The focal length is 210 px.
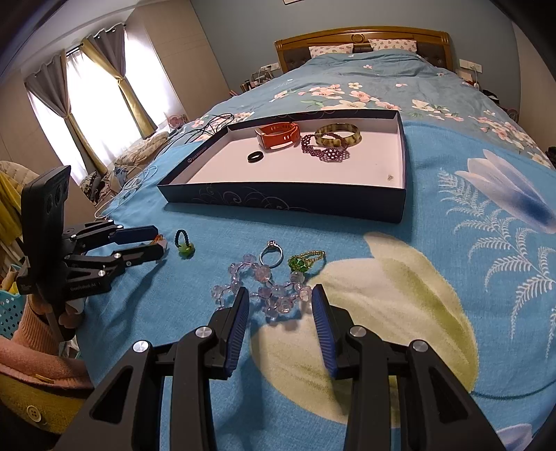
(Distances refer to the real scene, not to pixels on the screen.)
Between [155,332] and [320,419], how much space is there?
139mm

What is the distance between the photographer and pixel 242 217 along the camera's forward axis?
20.1 cm

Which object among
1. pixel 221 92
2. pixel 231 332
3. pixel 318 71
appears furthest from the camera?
pixel 221 92

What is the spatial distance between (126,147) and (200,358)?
2748 millimetres

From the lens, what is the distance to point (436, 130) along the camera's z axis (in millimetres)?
202

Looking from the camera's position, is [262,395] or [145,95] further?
[145,95]

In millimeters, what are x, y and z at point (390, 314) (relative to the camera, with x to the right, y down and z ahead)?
(63, 42, 105)

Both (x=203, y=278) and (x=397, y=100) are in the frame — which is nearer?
(x=203, y=278)

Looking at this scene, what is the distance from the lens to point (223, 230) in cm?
19.8

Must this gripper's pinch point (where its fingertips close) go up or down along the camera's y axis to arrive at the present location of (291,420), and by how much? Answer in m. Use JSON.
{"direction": "down", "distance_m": 0.058}

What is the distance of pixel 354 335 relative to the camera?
73mm

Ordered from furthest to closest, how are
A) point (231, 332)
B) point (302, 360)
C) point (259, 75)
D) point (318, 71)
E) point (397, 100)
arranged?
point (259, 75)
point (318, 71)
point (397, 100)
point (302, 360)
point (231, 332)

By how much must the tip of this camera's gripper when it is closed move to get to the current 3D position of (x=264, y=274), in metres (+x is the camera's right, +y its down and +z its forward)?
(-0.011, -0.012, 0.020)

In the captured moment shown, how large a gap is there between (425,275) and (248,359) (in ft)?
0.40

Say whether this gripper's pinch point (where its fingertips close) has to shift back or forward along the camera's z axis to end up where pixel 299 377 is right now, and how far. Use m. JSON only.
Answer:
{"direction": "back", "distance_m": 0.031}

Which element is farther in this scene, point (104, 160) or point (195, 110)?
point (195, 110)

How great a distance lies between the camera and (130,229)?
20.0 centimetres

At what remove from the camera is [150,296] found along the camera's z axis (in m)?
0.17

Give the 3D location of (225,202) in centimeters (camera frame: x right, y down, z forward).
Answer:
(-5.7, -4.0, 22.0)

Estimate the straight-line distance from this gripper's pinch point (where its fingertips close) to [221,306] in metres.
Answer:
0.05

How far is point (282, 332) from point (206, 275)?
8.2 centimetres

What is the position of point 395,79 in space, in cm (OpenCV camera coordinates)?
(63.3, -87.7, 78.2)

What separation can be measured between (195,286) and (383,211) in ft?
0.52

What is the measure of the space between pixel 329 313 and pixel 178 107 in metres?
2.77

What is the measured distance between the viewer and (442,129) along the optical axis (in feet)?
0.66

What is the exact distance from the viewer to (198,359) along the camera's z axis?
6.2cm

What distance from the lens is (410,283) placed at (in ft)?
0.37
